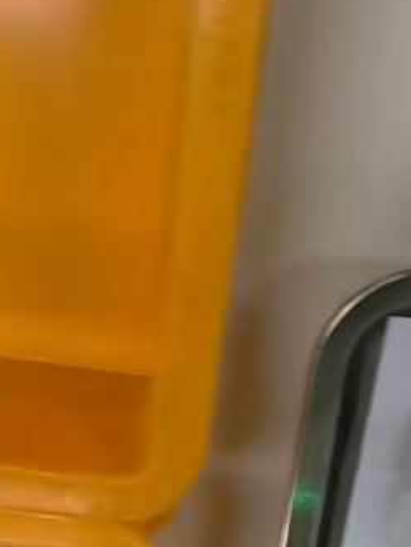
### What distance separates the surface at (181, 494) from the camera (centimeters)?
About 18.9 cm.

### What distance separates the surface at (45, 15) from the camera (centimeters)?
About 22.3 cm.

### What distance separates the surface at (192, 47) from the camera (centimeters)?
About 16.0 cm.

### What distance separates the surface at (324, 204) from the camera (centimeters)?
About 23.4 cm.

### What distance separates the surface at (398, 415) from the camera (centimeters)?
About 24.9 cm.

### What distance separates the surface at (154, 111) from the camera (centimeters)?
About 22.8 cm.

